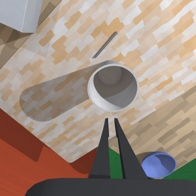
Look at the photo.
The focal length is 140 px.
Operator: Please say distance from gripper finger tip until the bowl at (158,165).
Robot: The Euclidean distance from the gripper fingertips to the bowl is 34.7 cm.
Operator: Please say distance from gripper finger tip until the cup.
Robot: The Euclidean distance from the gripper fingertips to the cup is 14.0 cm.
